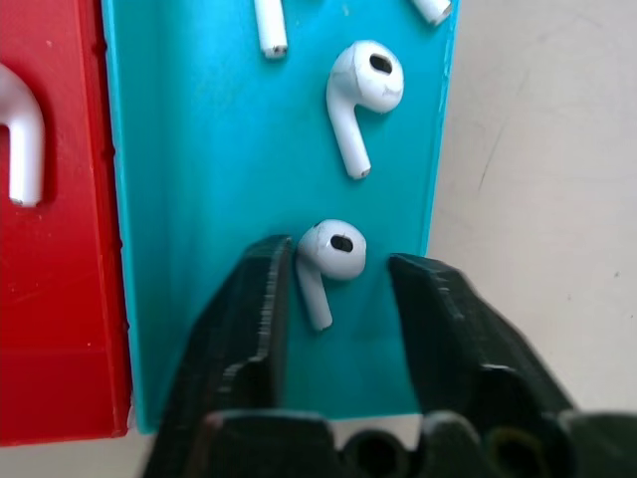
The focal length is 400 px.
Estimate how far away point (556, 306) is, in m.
0.133
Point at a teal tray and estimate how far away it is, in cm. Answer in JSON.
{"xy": [229, 161], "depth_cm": 9.9}
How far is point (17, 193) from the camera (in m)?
0.084
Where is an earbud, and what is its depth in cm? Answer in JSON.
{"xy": [332, 248], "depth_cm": 9.7}
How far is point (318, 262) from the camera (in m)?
0.099
